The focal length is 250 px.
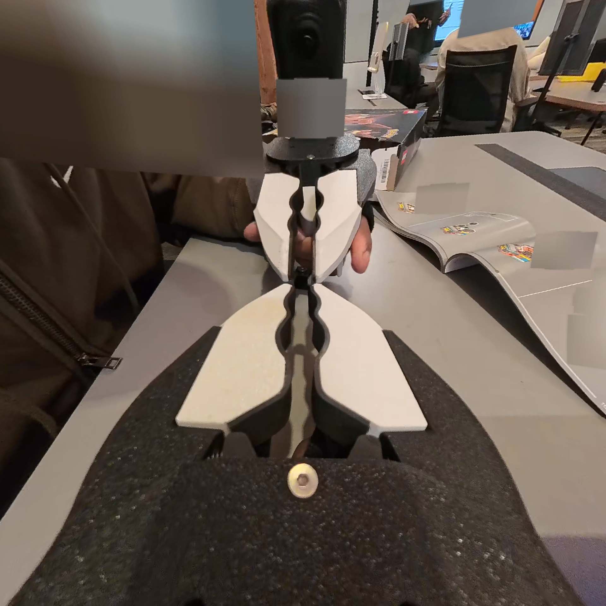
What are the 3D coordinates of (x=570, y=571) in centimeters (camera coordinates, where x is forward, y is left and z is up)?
(12.2, -12.8, -12.9)

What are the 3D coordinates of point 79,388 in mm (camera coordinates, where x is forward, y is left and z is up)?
(214, 188, -72)

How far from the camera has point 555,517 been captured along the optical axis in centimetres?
13.6

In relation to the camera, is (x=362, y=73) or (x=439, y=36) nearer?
(x=439, y=36)

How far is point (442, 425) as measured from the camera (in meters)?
0.065

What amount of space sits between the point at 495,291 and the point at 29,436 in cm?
40.4

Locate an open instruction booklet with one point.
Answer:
(491, 245)

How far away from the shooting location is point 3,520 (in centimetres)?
14.9

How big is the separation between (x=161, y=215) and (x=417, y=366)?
398 millimetres

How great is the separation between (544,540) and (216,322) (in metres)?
0.264

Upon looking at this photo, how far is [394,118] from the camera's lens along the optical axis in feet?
1.695

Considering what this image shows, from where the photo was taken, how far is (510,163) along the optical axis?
1.654 ft

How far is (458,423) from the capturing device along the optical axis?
0.214 feet

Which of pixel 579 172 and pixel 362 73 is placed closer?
pixel 579 172

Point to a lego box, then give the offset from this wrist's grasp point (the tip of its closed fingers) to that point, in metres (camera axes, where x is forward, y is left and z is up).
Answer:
(396, 131), offset (0.298, -0.164, 0.290)

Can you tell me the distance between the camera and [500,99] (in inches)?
62.16

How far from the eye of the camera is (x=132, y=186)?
28.9cm

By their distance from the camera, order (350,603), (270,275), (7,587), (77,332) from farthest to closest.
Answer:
(270,275), (77,332), (7,587), (350,603)
